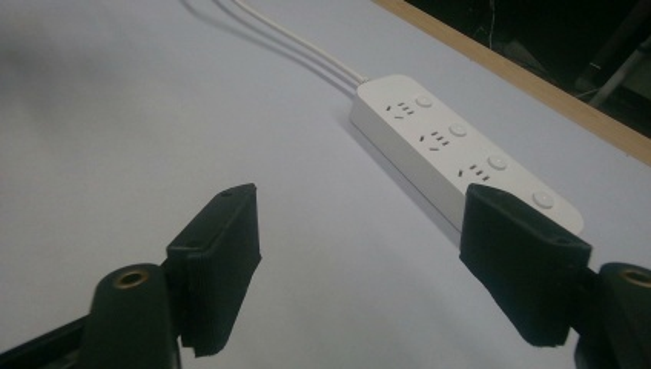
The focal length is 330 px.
Need to know the nearer one: the point at [185, 308] or the point at [274, 156]. -> The point at [185, 308].
How far does the point at [257, 183] lie from the point of view of this shot? -> I'd say 0.255 m.
Depth ordering question: the strip at pixel [462, 149] in front of the point at [616, 274] relative to the camera? Yes or no? -> No
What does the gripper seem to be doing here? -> It seems to be reaching toward a power strip on the table, though the exact goal isn't clear.
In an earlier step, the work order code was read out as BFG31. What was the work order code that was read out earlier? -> BFG31
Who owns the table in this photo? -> Can't tell from the photo
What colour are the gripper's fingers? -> Black
For the log: distance between the strip at pixel [462, 149] and the point at [274, 156]? -> That's roughly 0.152 m.
